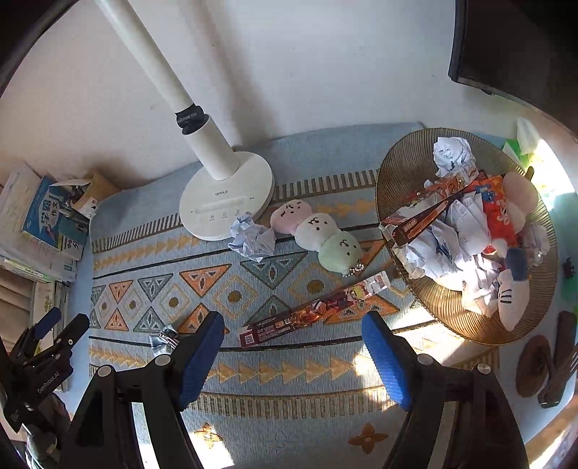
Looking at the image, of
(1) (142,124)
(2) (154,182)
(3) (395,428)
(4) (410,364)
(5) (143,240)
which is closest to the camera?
(4) (410,364)

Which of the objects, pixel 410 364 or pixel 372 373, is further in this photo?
pixel 372 373

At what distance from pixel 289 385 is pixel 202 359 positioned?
167 millimetres

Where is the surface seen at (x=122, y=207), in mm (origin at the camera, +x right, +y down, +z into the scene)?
(-353, -101, 359)

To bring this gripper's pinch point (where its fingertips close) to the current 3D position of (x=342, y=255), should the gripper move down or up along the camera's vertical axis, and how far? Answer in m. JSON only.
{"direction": "up", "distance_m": 0.036}

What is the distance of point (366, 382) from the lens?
0.652 ft

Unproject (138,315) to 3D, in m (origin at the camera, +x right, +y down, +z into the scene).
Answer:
(-0.244, 0.096, 0.285)

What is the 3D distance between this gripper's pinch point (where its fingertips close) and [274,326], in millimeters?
105

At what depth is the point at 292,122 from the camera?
1.020ft

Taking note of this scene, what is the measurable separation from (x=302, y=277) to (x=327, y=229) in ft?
0.20

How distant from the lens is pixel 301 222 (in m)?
0.25

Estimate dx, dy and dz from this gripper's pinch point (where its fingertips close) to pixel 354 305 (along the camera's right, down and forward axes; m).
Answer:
(0.067, 0.018, 0.102)

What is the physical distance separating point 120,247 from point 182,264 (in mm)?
189

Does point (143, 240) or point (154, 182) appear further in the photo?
point (154, 182)

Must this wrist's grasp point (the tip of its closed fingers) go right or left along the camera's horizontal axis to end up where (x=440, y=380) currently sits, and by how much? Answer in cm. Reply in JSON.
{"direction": "right", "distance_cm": 5.2}

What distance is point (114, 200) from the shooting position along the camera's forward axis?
333 millimetres

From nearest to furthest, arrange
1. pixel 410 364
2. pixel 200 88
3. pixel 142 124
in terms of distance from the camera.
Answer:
pixel 410 364, pixel 200 88, pixel 142 124

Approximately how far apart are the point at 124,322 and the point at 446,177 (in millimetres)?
492

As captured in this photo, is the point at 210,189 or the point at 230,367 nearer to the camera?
the point at 230,367

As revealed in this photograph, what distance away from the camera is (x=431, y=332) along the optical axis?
0.659ft

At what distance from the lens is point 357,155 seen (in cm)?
29.7

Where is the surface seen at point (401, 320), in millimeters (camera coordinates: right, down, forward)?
(119, 71, 214)

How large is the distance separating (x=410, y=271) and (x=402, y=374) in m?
0.12

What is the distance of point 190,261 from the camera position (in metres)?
0.29

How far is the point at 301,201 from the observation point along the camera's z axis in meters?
0.27

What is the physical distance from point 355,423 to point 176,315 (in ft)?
0.86

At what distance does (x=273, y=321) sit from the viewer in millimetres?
229
